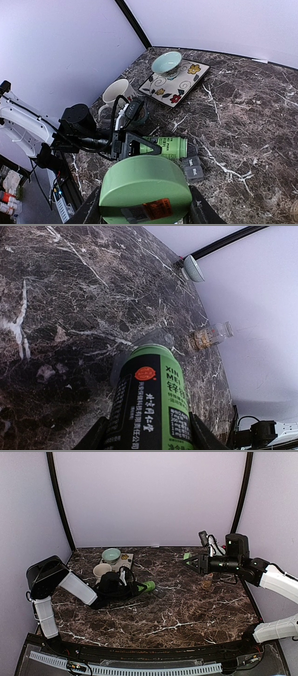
Input: Report the depth value at the green-and-black labelled bottle at (175, 147).
Output: Around 332 millimeters.
Input: is the containers at (192, 168) further away than 600 millimeters from cam
Output: No
Input: If you stretched a string from the pale teal bowl at (167, 63) straight to the flowered square plate at (189, 78), how long would it be?
Output: They're about 109 millimeters apart.
Input: Straight-line distance, the round green lid at (143, 187) to point (256, 165)?
Output: Straight line: 326 millimeters.
Input: From this vantage point, how far off is point (200, 206)?
Output: 68 millimeters, roughly.
Input: The pale teal bowl at (167, 63) nearer to the lens than the round green lid at (143, 187)?
Output: No
